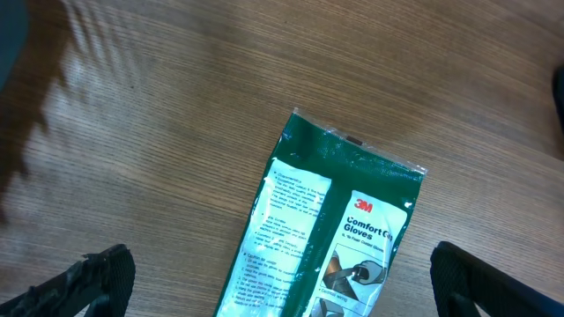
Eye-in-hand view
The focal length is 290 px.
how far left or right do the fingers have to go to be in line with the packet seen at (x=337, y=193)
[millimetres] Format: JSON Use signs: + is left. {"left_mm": -47}
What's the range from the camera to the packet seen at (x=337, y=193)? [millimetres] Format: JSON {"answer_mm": 238}
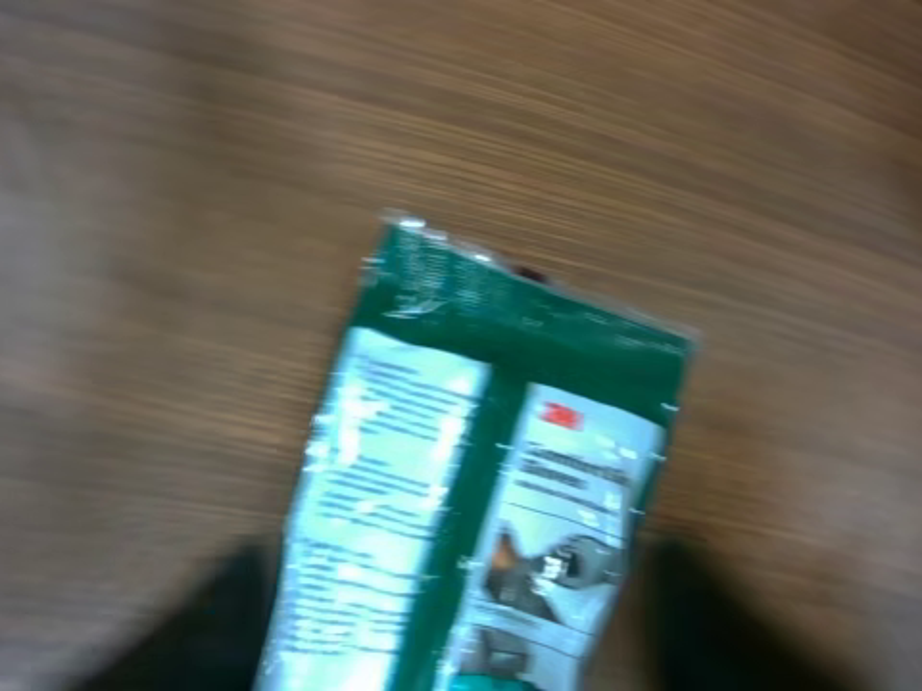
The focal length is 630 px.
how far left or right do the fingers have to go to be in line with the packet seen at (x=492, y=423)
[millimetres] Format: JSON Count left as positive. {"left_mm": -12}
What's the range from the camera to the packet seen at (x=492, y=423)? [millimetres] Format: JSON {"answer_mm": 234}
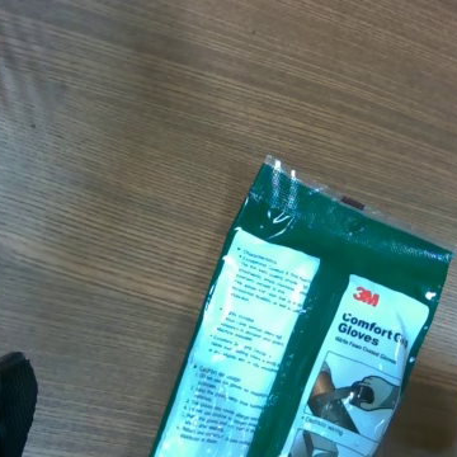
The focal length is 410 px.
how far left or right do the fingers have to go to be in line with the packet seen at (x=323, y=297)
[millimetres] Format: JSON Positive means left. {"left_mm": -43}
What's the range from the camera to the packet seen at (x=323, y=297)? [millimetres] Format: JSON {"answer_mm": 237}
